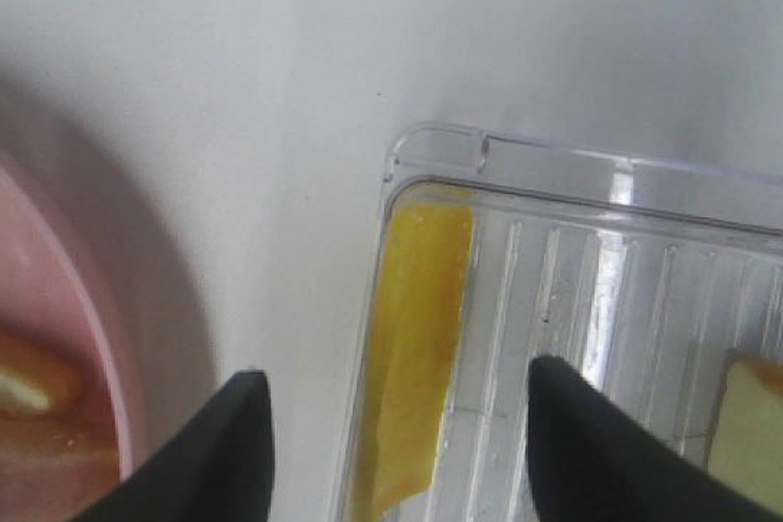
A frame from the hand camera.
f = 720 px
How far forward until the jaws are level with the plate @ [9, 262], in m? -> 0.076 meters.
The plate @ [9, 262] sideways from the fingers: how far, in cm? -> 9.8 centimeters to the left.
